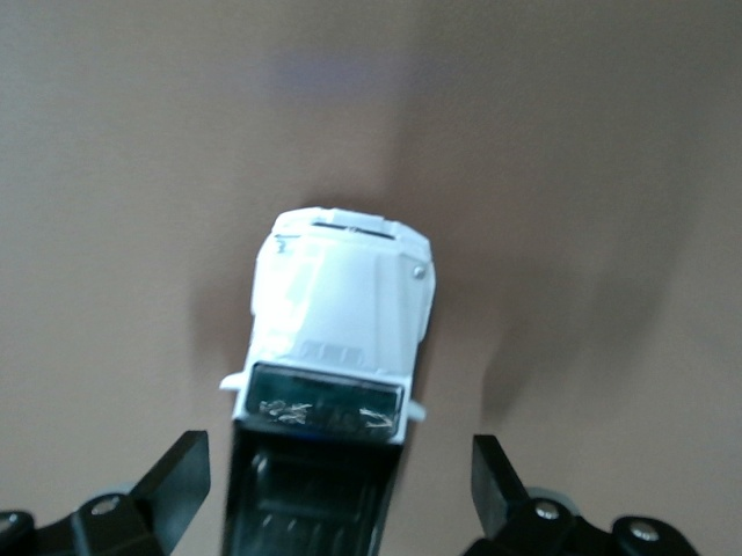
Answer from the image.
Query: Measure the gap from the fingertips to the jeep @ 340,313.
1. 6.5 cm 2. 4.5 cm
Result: 1. 6.5 cm
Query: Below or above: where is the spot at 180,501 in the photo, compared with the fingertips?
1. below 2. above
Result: 1. below
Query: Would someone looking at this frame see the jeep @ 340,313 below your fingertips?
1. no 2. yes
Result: 1. no
